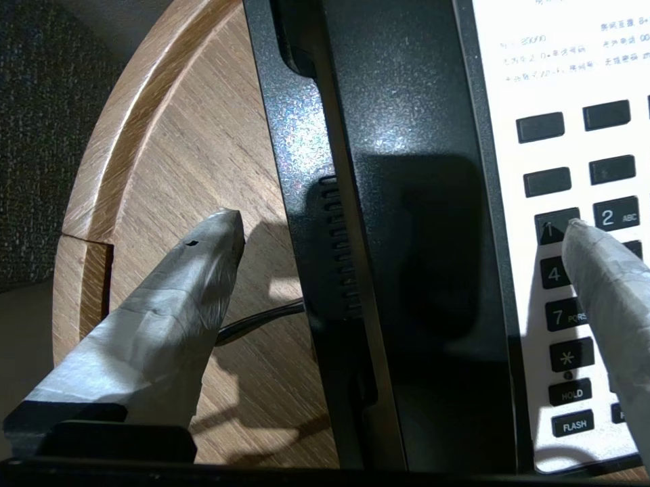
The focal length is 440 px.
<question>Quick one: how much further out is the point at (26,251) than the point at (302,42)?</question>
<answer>23.0 cm</answer>
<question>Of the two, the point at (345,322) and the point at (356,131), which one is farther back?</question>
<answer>the point at (345,322)</answer>
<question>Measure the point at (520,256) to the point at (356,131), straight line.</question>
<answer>6.7 cm</answer>
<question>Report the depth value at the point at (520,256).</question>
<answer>13.8 cm</answer>
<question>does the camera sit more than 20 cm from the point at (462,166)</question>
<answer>no</answer>
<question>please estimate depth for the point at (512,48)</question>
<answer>12.8 cm</answer>
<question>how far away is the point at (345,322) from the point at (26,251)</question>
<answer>32.3 cm</answer>
